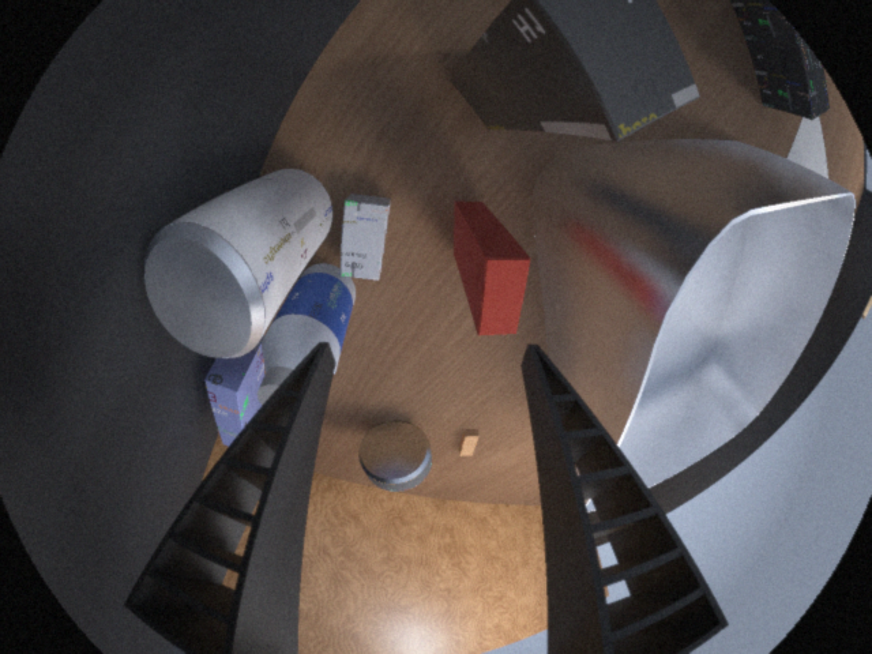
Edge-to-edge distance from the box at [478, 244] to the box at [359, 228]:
4.4 cm
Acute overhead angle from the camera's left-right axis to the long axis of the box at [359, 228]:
78 degrees
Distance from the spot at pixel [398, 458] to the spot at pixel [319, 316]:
20.4 cm
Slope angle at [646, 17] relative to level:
0 degrees
